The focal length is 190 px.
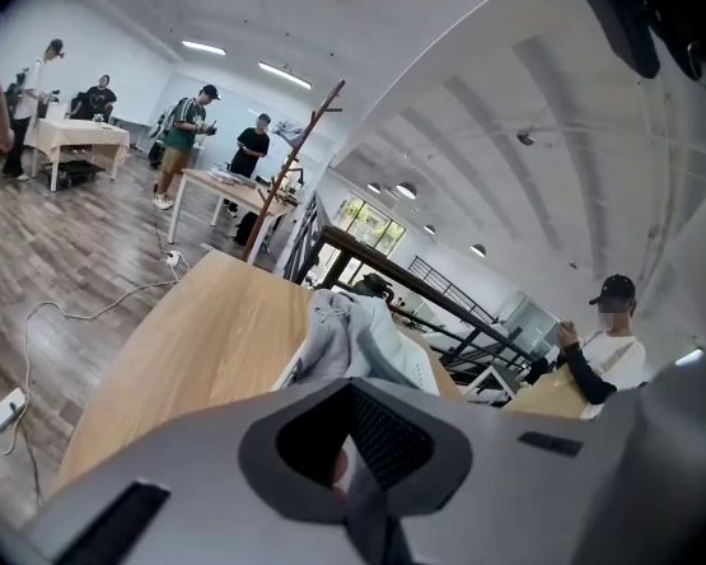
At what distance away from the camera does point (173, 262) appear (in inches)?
50.49

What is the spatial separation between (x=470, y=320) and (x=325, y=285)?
1139 millimetres

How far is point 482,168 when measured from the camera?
10.791 ft

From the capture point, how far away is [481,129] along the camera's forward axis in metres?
2.367

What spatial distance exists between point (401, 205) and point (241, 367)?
718.5 cm

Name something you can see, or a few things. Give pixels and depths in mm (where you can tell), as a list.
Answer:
- clothes [355,335]: 255 mm
- basket [288,370]

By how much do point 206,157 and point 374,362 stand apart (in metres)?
5.447

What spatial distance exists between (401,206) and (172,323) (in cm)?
722.8

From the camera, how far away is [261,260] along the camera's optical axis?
2.166 m

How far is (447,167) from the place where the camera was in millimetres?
3989

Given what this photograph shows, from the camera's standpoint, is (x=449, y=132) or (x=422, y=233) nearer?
(x=449, y=132)

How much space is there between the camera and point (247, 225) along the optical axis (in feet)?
7.397

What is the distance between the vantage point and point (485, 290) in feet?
18.867

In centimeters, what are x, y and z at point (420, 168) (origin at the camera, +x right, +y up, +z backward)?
(184.3, 310.3, -466.1)

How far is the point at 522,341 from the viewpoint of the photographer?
4.388 m

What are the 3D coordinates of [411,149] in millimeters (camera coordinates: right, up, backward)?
(1445, 3262, -4083)

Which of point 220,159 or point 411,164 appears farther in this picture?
point 411,164

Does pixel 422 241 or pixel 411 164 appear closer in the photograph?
pixel 411 164
